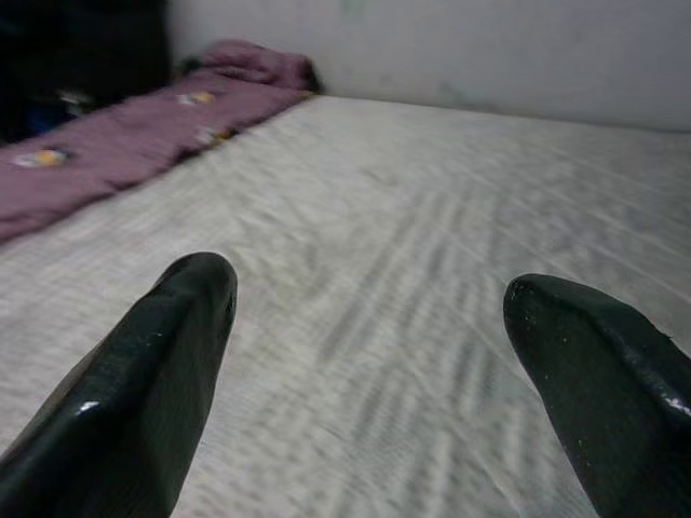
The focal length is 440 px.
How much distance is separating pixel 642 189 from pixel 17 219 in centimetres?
107.1

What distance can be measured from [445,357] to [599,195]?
1.737 feet

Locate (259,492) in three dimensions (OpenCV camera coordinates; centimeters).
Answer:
(-6.8, 18.3, 34.1)

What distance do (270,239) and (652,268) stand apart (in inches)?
21.32

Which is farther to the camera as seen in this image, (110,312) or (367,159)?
(367,159)

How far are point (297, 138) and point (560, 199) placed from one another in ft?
1.94

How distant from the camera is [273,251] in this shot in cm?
63.0

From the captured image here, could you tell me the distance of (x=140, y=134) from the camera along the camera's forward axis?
3.272 ft

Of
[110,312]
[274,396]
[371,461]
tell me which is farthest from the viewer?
[110,312]

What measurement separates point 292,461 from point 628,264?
1.720ft

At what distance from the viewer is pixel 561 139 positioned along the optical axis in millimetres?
1030

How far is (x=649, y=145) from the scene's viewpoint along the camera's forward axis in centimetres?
99.9

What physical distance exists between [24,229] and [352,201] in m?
0.52

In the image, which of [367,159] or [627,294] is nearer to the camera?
[627,294]

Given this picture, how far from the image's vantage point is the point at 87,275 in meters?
0.58

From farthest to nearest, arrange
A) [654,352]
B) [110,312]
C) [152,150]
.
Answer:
[152,150] → [110,312] → [654,352]

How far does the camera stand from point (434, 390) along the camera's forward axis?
0.42 metres

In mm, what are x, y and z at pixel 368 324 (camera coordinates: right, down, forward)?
(24, 76, 502)

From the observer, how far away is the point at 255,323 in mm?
503

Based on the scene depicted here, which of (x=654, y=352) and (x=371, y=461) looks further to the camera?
(x=371, y=461)

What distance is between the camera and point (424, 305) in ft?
1.74

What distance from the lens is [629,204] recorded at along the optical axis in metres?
0.76

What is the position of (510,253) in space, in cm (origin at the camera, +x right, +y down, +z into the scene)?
(23.4, -0.8, 62.8)
